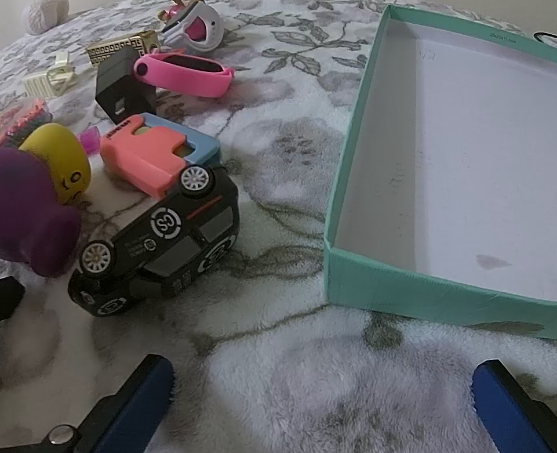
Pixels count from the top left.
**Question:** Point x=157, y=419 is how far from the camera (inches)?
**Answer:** The depth is 3.6 inches.

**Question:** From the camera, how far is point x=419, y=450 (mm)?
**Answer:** About 84 millimetres from the camera.

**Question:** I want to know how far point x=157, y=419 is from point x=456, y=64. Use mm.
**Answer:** Best guess: 299 millimetres.

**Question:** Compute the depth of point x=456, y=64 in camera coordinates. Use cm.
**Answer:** It's roughly 24.1 centimetres from the lens.

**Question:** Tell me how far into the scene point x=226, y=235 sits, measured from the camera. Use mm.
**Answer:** 128 millimetres, roughly.

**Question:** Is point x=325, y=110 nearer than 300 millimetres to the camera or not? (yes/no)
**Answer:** yes

